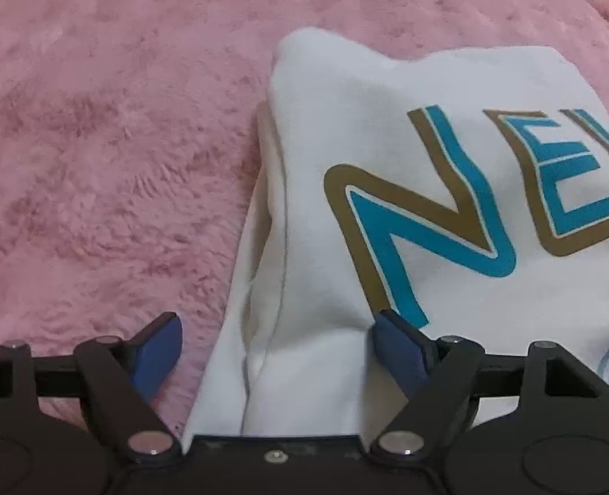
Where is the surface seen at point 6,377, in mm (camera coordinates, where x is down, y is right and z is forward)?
(30, -65, 76)

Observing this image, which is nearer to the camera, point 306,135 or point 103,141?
point 306,135

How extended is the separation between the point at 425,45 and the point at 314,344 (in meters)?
0.281

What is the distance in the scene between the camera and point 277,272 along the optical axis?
0.144 m

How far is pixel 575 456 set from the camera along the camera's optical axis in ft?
0.171

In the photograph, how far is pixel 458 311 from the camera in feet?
0.468

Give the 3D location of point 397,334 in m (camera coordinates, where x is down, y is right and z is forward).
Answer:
(0.025, 0.026, 0.120)

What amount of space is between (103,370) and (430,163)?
12.8 cm

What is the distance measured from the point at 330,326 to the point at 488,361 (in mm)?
56

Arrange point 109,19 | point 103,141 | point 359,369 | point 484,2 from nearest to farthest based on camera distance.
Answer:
point 359,369 → point 103,141 → point 109,19 → point 484,2

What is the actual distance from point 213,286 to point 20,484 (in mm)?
131

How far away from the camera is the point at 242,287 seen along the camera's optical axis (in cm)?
16.9

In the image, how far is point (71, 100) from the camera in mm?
242

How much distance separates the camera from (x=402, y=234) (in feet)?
0.480

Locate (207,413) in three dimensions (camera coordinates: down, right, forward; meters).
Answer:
(0.054, -0.030, 0.130)

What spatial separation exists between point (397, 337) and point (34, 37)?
38.8 cm

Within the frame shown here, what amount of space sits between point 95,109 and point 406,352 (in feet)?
0.760

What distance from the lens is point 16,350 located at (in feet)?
0.276

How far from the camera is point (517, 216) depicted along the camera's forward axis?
16.2cm

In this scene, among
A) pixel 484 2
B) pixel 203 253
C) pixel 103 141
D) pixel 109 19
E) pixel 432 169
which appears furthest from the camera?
pixel 484 2

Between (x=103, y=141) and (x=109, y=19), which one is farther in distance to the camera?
(x=109, y=19)

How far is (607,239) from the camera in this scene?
0.165 m

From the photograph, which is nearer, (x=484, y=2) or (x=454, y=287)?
(x=454, y=287)
